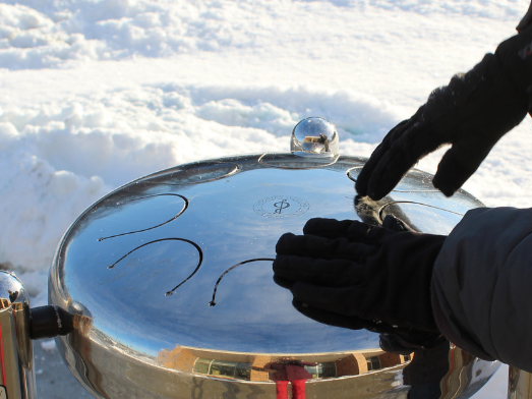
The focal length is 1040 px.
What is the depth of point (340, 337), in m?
1.047
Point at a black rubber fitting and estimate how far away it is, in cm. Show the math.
Location: (49, 322)
Edges: (30, 323), (71, 321)
Apparent size = √((71 − 30)² + (323 − 321)²) = 41 px
True size ≈ 4.6 cm
Distance = focal length × true size / apparent size = 1040 × 4.6 / 41 = 116.7 cm
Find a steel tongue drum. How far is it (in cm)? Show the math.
Location: (232, 314)
Edges: (52, 265), (494, 365)
Apparent size = √((494 − 52)² + (365 − 265)²) = 453 px
True size ≈ 47.6 cm
Distance = focal length × true size / apparent size = 1040 × 47.6 / 453 = 109.3 cm
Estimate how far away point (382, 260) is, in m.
1.030
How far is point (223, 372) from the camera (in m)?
1.043
